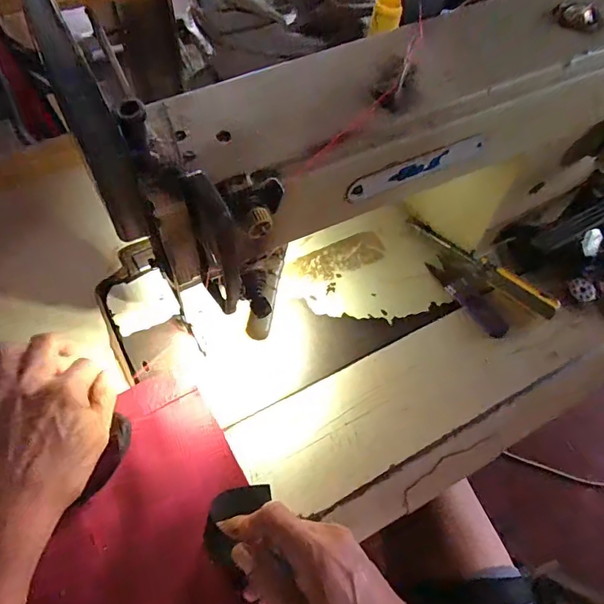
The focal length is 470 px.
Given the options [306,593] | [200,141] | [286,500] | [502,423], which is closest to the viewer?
[200,141]

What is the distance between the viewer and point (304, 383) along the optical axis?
43.2 cm

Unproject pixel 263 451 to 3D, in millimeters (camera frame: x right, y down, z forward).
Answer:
(-31, 122, 382)

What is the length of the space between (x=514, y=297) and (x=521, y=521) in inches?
36.79

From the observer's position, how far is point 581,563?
1.111 m

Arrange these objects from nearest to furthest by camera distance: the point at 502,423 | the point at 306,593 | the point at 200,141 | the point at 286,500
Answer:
the point at 200,141
the point at 306,593
the point at 286,500
the point at 502,423

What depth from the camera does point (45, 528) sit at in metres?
0.288

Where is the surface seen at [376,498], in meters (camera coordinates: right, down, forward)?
(0.060, 0.160, 0.384)

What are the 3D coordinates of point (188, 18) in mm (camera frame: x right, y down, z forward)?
(-390, -972, 1614)

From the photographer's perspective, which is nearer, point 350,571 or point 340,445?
point 350,571

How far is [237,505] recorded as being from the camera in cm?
33.0

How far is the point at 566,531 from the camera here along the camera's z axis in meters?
1.132

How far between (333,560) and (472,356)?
23.4 cm

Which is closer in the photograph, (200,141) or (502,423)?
(200,141)

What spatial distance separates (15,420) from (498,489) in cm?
116.7

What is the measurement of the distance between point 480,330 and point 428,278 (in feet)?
0.234

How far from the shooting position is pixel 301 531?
0.296 meters

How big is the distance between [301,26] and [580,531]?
154.5 centimetres

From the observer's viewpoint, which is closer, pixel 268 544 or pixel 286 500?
pixel 268 544

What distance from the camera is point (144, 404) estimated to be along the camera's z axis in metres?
0.381

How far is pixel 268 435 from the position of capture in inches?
15.29

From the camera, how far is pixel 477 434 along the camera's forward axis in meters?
0.402

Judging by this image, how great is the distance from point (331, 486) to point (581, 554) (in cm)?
107.9
